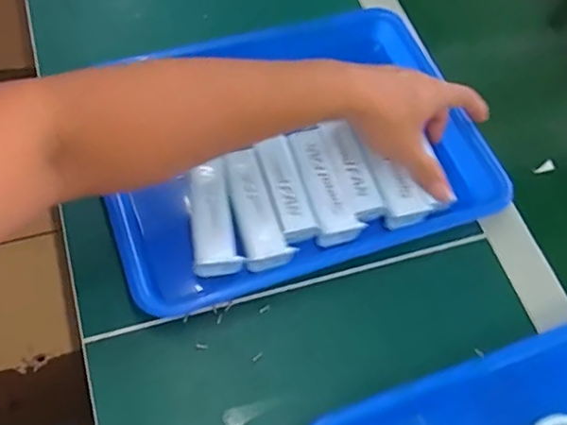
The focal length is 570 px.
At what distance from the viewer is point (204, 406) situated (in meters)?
0.414

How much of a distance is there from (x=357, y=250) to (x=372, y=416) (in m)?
0.125

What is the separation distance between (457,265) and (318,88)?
200 millimetres

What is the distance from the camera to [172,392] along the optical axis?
417mm

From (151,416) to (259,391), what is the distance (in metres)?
0.080

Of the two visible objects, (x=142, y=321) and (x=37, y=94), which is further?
(x=142, y=321)

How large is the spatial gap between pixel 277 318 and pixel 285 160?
135 mm

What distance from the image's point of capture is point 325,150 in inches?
19.63

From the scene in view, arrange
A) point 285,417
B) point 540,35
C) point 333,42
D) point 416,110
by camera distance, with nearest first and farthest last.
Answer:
point 285,417 < point 416,110 < point 333,42 < point 540,35

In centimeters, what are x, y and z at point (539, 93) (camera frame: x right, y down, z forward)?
(28.3, -13.1, 64.8)

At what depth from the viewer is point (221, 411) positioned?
413 millimetres

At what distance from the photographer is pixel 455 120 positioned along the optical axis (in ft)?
1.789

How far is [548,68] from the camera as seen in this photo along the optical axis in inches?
25.95

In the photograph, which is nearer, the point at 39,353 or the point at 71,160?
the point at 71,160

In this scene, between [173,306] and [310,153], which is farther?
[310,153]

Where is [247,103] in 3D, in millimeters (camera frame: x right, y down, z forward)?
(-25, -74, 388)

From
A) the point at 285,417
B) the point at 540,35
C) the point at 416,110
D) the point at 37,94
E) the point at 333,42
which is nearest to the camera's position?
the point at 37,94

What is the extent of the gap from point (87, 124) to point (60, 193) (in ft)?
0.144

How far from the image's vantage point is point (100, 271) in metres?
0.432

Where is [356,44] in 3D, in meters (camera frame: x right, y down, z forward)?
(0.076, -0.174, 0.597)

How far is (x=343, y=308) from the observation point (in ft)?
1.516

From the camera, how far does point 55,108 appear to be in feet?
1.033

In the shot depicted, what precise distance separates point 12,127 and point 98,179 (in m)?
0.063
